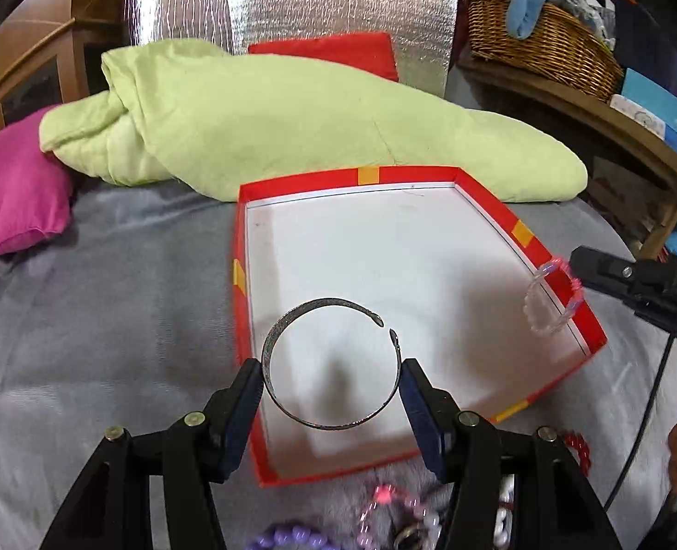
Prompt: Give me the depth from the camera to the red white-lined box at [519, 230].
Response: approx. 24.4 cm

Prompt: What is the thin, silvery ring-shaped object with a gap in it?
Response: An open cuff bracelet

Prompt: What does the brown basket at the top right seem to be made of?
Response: Woven wicker

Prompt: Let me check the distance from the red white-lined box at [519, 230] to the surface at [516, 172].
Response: approx. 15.0 cm

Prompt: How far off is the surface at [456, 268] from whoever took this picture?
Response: approx. 22.9 cm

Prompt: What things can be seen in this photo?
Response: Bracelets, a red-edged box, black grippers, a green cloth bundle, a pink cushion, a basket

